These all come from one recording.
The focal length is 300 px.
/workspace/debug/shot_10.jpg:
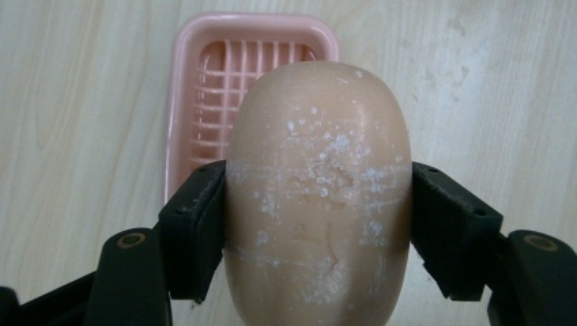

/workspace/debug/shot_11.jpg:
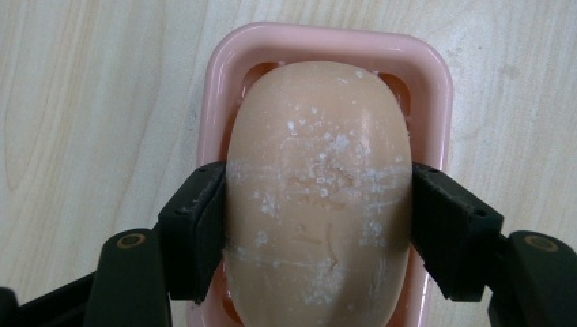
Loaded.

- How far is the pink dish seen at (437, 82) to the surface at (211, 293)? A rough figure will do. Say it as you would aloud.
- Four inches.
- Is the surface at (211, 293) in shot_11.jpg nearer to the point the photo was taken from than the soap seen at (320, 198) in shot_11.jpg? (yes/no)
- No.
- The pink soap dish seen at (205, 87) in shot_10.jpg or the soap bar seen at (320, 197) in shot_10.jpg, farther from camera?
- The pink soap dish.
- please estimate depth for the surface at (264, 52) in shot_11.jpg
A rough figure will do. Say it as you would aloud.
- Four inches.
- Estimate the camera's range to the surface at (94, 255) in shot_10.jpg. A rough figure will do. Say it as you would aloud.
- Seven inches.
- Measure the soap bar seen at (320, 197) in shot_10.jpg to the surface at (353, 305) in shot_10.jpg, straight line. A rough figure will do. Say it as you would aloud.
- One inch.
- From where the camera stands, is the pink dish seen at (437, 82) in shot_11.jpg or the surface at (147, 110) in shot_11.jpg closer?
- The pink dish seen at (437, 82) in shot_11.jpg.
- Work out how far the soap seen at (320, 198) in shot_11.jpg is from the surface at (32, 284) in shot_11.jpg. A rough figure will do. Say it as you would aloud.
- Six inches.
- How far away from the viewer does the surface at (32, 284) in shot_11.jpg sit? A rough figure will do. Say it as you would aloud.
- Five inches.
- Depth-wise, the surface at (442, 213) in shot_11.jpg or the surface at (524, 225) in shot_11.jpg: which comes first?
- The surface at (442, 213) in shot_11.jpg.
